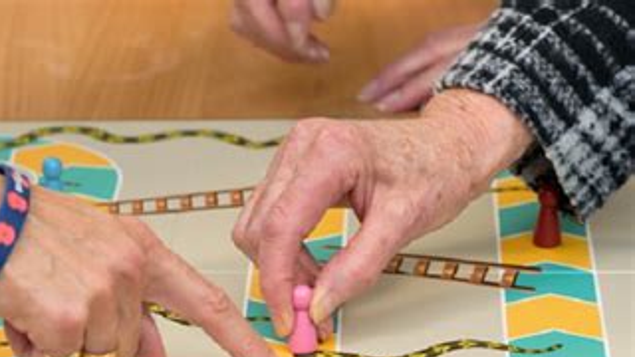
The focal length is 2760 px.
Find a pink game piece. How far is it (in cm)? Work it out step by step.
Position in the image: (302, 324)
Edges: (302, 286), (304, 354)
Size in the image = sqrt((304 - 302)^2 + (354 - 286)^2) = 68 px
Real size: about 3.1 cm
Depth = focal length * real size / size in the image = 2760 * 3.1 / 68 = 125.8 cm
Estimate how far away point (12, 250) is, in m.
1.133
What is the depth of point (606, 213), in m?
1.373
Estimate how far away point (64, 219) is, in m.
1.151
